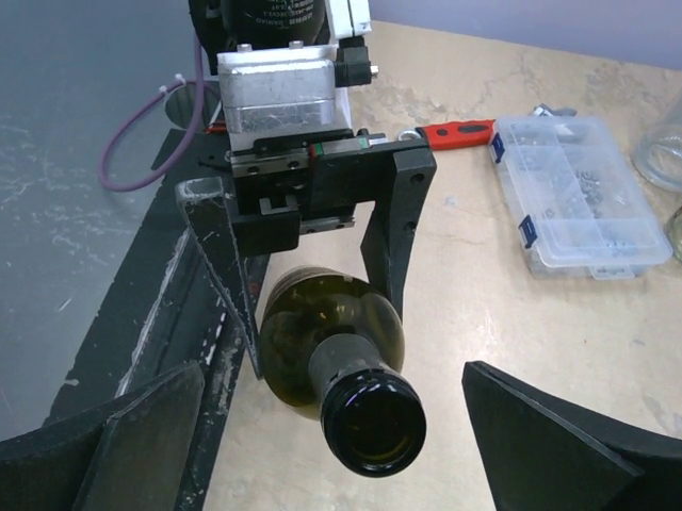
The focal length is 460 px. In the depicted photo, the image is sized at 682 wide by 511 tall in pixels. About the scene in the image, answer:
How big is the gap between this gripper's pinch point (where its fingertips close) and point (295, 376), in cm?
6.5

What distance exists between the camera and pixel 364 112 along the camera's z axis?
594 mm

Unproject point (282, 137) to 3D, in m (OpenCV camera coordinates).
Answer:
(-0.028, -0.057, 0.224)

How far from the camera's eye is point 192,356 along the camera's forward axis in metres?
0.401

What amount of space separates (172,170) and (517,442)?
0.480 m

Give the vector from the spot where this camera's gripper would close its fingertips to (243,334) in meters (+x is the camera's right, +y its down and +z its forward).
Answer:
(-0.051, 0.006, 0.109)

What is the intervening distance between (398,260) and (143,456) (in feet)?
0.601

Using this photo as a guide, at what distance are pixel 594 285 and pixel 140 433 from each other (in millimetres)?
488

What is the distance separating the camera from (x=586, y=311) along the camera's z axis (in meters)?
0.460

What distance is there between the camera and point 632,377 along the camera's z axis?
0.426m

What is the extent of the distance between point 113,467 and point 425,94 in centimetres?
61.5

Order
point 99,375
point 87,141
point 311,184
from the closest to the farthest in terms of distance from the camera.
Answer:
point 311,184, point 99,375, point 87,141

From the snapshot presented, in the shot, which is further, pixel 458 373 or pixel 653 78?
pixel 653 78

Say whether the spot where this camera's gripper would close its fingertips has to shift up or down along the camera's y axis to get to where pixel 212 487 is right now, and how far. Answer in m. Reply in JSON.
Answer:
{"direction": "down", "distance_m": 0.140}

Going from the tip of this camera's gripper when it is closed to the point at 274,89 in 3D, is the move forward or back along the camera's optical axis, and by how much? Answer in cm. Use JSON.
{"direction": "forward", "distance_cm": 2.1}

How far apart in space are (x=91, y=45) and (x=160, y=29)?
94 mm

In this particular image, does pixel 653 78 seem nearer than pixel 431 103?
No

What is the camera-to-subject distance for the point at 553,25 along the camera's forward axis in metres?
0.700

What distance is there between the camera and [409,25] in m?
0.731

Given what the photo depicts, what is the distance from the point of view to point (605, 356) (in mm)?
436

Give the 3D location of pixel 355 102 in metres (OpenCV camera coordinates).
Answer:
(0.018, -0.198, 0.602)

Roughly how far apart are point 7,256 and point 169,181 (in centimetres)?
16.8

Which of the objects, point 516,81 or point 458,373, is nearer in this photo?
point 458,373

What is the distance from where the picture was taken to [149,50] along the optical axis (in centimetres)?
61.6

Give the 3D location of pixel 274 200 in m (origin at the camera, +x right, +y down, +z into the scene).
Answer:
(-0.038, -0.031, 0.263)

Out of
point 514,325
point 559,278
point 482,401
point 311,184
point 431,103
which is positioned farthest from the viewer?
point 431,103

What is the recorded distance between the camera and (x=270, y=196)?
26.0 centimetres
